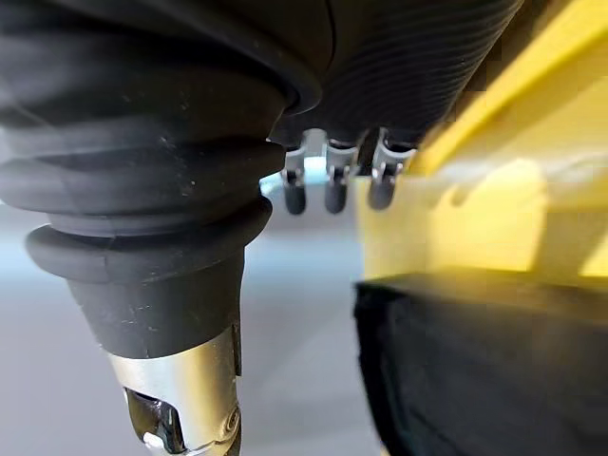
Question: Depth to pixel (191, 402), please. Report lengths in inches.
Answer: Approx. 3.0 inches.

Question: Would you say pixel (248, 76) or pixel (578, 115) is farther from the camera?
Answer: Pixel (578, 115).

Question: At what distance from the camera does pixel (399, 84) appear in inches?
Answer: Approx. 3.1 inches.

